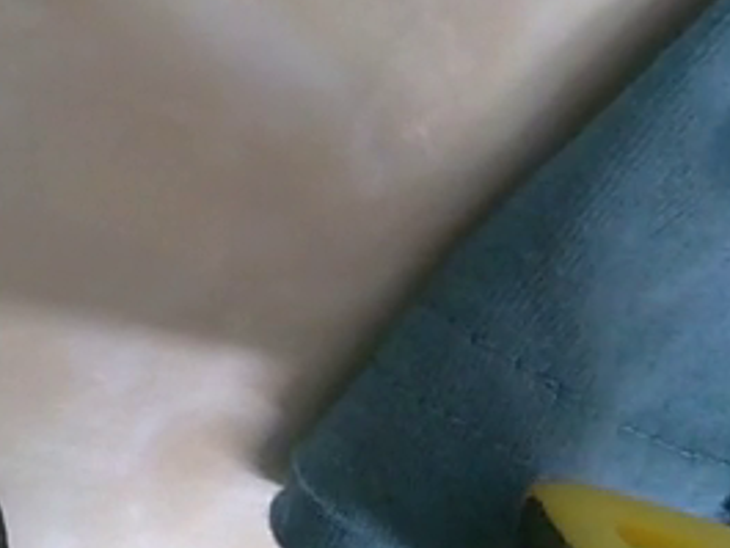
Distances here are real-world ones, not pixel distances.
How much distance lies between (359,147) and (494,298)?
0.018 meters

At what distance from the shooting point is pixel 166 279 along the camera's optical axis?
0.084 m

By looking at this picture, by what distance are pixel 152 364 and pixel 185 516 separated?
0.021m

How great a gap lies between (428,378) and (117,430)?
2.6 cm

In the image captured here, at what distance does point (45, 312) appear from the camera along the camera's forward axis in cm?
8.0

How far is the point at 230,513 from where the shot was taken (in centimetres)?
10.6

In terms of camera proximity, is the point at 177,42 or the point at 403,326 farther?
the point at 403,326

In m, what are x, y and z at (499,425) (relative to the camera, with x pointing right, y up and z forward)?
(0.011, -0.013, 0.096)

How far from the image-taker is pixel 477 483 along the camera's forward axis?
9.8 cm

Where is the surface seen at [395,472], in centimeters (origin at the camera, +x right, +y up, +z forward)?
(0.2, -1.7, 9.6)

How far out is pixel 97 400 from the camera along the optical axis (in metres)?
0.088

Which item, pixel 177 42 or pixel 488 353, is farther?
pixel 488 353

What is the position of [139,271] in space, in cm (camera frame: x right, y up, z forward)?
(-1.7, 0.0, 8.2)

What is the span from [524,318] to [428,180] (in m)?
0.014

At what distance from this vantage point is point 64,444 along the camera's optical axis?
0.089 m

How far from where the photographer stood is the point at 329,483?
0.314 ft

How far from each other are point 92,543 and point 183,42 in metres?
0.050

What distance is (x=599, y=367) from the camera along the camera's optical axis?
98 mm

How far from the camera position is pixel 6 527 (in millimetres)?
92

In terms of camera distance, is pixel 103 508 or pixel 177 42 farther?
pixel 103 508
